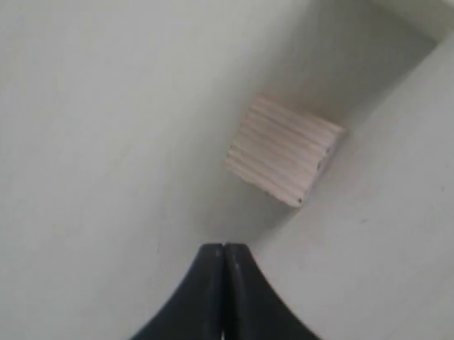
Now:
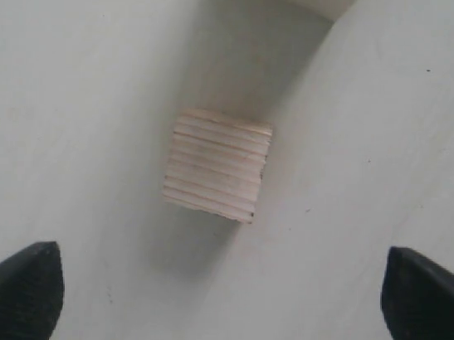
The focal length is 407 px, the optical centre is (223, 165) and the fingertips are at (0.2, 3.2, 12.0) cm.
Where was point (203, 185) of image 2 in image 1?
[262, 162]
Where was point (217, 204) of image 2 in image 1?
[270, 182]
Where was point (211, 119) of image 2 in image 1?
[286, 105]
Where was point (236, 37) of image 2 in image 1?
[335, 41]
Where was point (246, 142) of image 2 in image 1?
[313, 132]
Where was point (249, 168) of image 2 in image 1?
[308, 157]
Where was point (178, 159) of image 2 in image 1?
[245, 133]
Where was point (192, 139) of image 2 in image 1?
[263, 119]
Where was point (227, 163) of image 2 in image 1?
[290, 147]
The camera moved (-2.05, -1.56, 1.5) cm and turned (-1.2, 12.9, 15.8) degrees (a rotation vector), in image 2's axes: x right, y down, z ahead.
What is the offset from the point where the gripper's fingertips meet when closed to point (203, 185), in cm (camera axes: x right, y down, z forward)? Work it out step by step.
Match in image 1: (262, 162)
Lens distortion: small
Without the rotation = (262, 162) rotated by (1.2, -12.9, -15.8) degrees = (168, 156)
Disparity in x = 168 - 203 = -35 px
Pixels from centre = 168 - 223 = -55 px
Depth = (focal length * move right - pixels from centre * move ahead) / disparity = (407 * (-2.05) - (-55) * 1.5) / (-35) = (-834.35 - (-82.5)) / (-35) = -751.85 / (-35) = 21.5 cm
Right of the camera = (x - centre x) * depth / focal length = (203 - 223) * 21.5 / 407 = -1.1 cm
Down from the camera = (y - centre y) * depth / focal length = (185 - 165) * 21.5 / 407 = 1.1 cm
From the fingertips = (right, down, depth) - fingertips = (-1.1, 1.1, 21.5) - (0.2, 3.2, 12.0) = (-1.3, -2.1, 9.5) cm
Between the fingers? no
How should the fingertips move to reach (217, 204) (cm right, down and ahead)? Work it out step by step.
Match in image 1: (270, 182)
Lens distortion: small
Without the rotation = (270, 182) rotated by (1.2, -12.9, -15.8) degrees = (181, 173)
Disparity in x = 181 - 217 = -36 px
Pixels from centre = 181 - 223 = -42 px
Depth = (focal length * move right - pixels from centre * move ahead) / disparity = (407 * (-2.05) - (-42) * 1.5) / (-36) = (-834.35 - (-63)) / (-36) = -771.35 / (-36) = 21.4 cm
Right of the camera = (x - centre x) * depth / focal length = (217 - 223) * 21.4 / 407 = -0.3 cm
Down from the camera = (y - centre y) * depth / focal length = (204 - 165) * 21.4 / 407 = 2.1 cm
From the fingertips = (right, down, depth) - fingertips = (-0.3, 2.1, 21.4) - (0.2, 3.2, 12.0) = (-0.5, -1.1, 9.4) cm
Between the fingers? no
